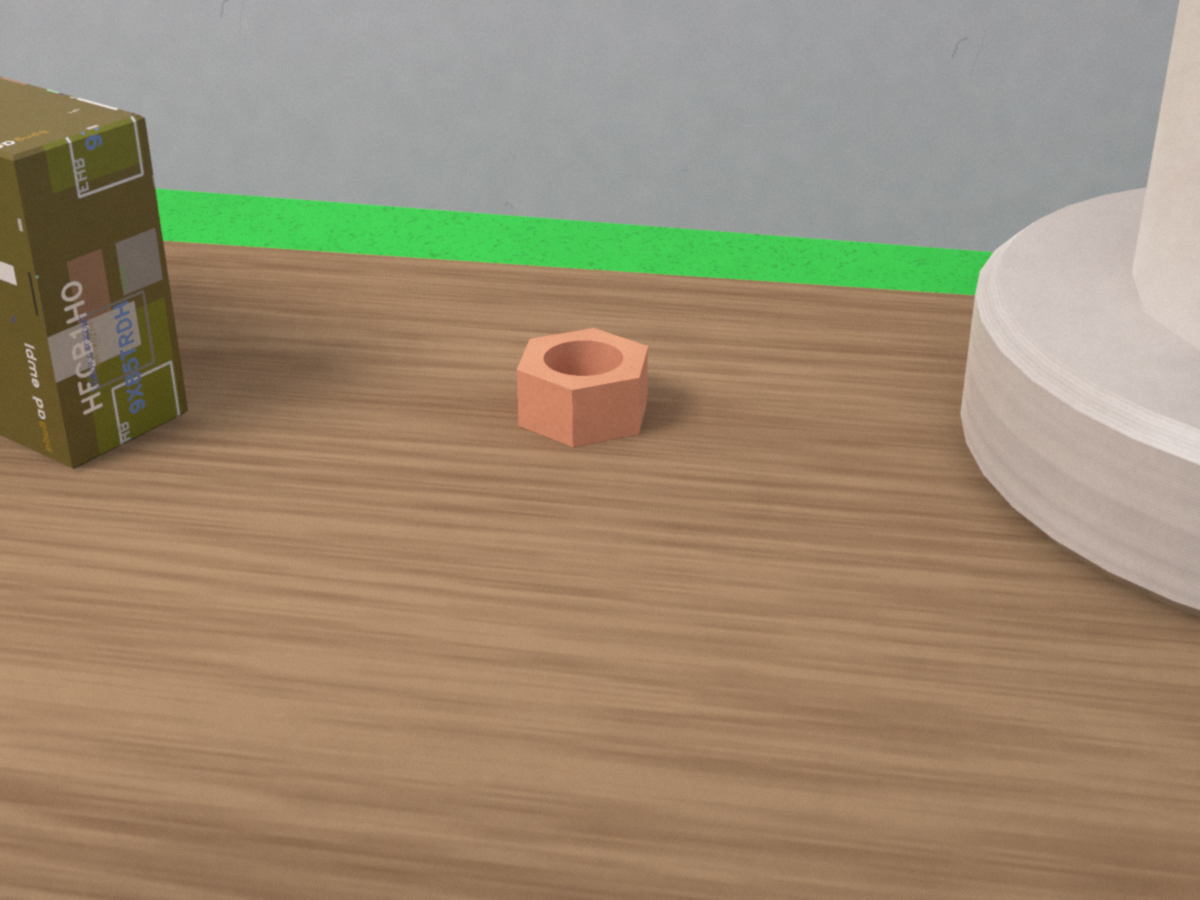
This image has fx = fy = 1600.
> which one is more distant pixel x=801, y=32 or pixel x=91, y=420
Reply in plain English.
I'd go with pixel x=801, y=32.
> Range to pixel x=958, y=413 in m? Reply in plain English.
Approximately 0.344 meters.
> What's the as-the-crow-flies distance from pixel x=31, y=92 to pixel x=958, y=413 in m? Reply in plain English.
Around 0.204 meters, point to point.
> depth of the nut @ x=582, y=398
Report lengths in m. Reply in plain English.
About 0.327 meters from the camera.
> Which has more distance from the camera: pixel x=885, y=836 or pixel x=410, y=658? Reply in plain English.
Pixel x=410, y=658 is more distant.
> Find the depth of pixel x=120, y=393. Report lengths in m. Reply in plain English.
Its depth is about 0.328 meters.
